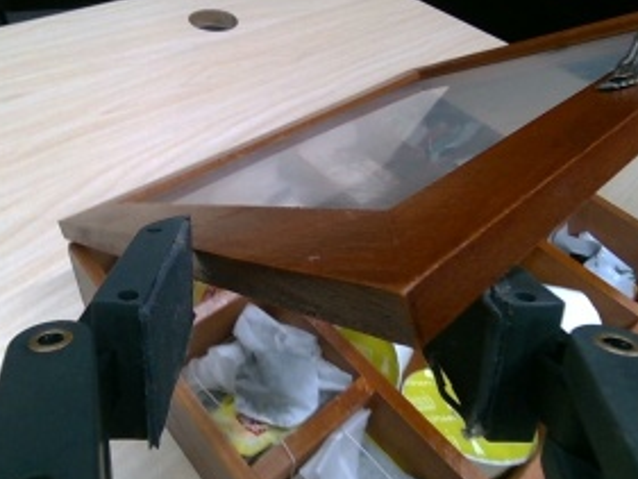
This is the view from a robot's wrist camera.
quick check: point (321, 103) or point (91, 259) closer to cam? point (91, 259)
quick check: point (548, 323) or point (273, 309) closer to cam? point (548, 323)
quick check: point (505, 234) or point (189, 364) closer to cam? point (505, 234)
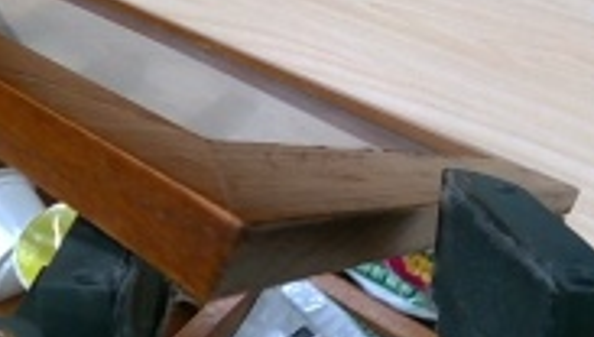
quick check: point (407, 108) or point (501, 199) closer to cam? point (501, 199)
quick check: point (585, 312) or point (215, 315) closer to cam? point (585, 312)
